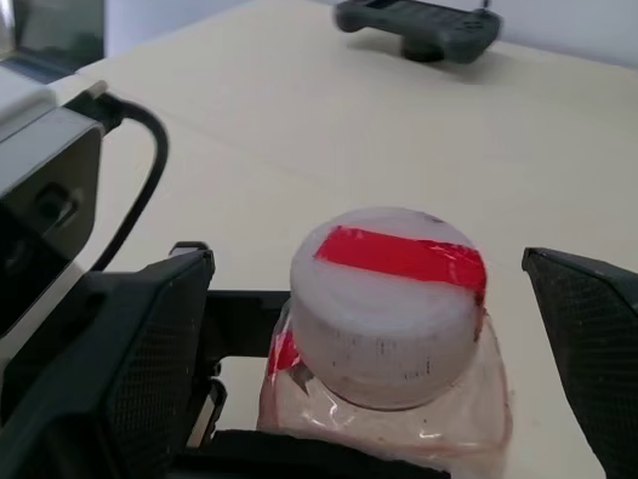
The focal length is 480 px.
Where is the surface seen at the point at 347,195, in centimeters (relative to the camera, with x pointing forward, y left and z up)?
(40.2, -2.4, 3.7)

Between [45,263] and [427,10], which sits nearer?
[45,263]

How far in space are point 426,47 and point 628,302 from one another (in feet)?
1.830

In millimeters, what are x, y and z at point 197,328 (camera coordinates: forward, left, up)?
(91, 23, -17)

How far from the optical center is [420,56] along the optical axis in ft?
1.910

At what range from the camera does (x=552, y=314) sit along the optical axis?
0.093 metres

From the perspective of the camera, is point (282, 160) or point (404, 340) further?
point (282, 160)

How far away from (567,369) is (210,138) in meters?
0.439

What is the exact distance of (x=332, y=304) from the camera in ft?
0.291

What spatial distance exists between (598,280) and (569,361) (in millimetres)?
17

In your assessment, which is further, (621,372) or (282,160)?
(282,160)

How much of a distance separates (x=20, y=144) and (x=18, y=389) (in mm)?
55

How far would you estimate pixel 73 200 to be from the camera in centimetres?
10.7

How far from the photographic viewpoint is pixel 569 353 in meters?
0.087

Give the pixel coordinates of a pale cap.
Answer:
[388,298]

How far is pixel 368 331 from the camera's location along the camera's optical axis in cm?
8.5

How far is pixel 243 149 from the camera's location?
46.2 centimetres

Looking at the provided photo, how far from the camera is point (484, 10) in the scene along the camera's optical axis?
536 millimetres
